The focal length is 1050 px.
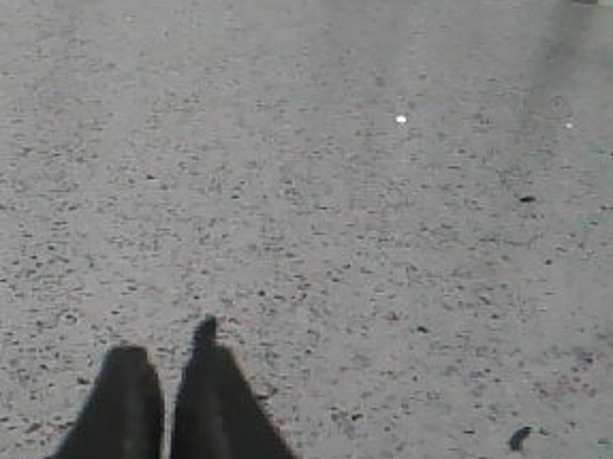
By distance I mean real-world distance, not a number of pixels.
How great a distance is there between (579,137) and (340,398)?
0.723 feet

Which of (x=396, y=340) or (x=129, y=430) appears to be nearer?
(x=129, y=430)

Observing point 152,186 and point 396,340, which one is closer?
point 396,340

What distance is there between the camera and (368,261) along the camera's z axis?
1.105ft

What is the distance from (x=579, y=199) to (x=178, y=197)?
0.15 m

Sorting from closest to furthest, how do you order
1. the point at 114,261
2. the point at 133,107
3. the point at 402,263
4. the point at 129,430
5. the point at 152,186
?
the point at 129,430 → the point at 114,261 → the point at 402,263 → the point at 152,186 → the point at 133,107

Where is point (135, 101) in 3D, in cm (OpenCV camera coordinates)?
(-7.1, -5.3, 43.1)

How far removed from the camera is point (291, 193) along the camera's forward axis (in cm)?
37.3

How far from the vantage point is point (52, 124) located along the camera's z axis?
399 mm

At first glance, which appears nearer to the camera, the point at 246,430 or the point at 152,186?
the point at 246,430

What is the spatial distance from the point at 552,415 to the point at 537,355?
0.03 metres

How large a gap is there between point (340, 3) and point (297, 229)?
0.905ft

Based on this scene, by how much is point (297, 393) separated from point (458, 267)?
8.9 centimetres

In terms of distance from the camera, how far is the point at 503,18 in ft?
1.96

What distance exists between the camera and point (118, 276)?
1.013ft

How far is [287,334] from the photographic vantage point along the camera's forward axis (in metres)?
0.29

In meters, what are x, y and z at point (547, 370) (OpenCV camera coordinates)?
(0.063, 0.037, 0.297)

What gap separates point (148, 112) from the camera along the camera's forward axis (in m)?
0.42

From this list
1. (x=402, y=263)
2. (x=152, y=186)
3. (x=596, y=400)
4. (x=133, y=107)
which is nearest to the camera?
(x=596, y=400)

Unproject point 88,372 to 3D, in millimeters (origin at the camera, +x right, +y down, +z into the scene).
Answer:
(-55, 36, 268)

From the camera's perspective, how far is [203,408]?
9.8 centimetres

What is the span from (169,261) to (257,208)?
0.05m

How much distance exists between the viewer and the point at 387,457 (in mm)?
257
